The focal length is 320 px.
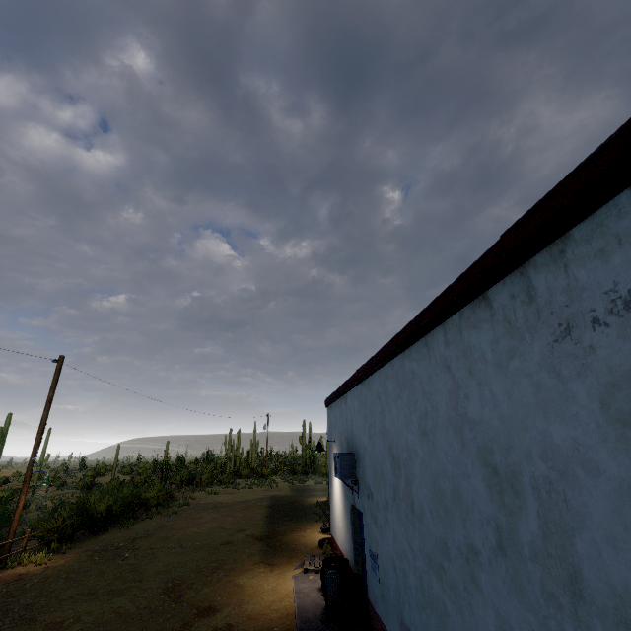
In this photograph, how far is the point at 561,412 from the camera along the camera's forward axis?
2012 mm

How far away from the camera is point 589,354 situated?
6.04 ft

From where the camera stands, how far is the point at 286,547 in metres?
11.6

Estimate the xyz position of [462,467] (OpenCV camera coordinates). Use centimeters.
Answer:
(144, 148, 307)

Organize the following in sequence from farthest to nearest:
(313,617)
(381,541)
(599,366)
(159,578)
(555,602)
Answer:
(159,578)
(313,617)
(381,541)
(555,602)
(599,366)

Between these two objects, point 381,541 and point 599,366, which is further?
point 381,541

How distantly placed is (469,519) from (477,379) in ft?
4.34

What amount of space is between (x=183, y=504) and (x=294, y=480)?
1926 centimetres

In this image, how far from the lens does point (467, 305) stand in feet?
10.0

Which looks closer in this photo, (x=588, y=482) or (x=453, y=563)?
(x=588, y=482)

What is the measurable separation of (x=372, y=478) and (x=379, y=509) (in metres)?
0.55

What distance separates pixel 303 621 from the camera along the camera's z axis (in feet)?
22.3

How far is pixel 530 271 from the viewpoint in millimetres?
2285

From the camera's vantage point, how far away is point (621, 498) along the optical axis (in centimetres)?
165

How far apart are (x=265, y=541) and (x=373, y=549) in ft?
27.7

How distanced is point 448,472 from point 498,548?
0.82 metres

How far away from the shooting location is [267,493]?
88.9 ft

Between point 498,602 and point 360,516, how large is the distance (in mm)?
5509

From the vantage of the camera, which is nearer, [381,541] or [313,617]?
[381,541]

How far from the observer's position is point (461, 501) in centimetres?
308

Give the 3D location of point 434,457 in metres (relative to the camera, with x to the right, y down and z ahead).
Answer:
(1.37, 1.64, 3.64)

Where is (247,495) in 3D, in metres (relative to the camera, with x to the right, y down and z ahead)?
(-5.57, 14.83, 26.00)

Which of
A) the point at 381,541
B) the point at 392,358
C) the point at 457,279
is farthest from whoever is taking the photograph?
the point at 381,541
